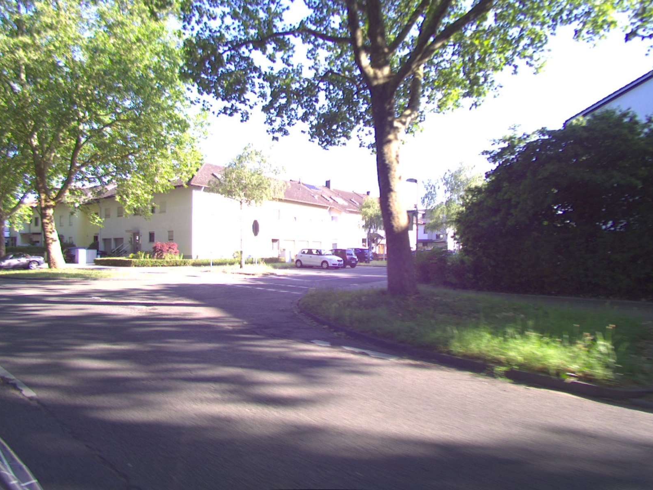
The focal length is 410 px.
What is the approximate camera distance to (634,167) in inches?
473

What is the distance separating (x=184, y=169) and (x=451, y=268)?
19.7m

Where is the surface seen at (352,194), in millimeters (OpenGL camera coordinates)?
(4233, 7942, -66593)

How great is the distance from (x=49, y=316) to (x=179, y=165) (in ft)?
56.3

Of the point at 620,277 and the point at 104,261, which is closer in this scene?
the point at 620,277

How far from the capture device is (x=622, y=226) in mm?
12187

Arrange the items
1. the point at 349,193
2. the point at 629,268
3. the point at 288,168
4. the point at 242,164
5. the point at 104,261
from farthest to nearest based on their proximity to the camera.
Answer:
the point at 349,193
the point at 104,261
the point at 288,168
the point at 242,164
the point at 629,268

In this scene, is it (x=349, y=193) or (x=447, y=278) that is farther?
(x=349, y=193)

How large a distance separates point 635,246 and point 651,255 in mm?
590

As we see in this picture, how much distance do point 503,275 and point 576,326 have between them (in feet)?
22.5

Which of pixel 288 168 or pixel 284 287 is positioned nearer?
pixel 284 287

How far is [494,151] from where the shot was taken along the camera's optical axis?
13.8m

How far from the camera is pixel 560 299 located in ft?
38.9

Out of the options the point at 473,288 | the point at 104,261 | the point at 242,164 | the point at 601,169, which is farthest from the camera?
the point at 104,261

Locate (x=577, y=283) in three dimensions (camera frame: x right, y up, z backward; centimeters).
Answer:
(741, -110, -1218)

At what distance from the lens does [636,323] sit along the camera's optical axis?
7093 millimetres

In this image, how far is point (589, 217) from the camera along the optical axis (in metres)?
12.2

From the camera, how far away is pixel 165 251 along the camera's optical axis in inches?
1272

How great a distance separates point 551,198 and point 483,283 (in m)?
5.62

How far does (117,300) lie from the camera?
12.0 metres

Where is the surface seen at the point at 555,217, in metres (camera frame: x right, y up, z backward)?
(7.18, 0.83, -12.93)

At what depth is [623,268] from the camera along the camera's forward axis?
12.3 metres

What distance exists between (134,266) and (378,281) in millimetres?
19772
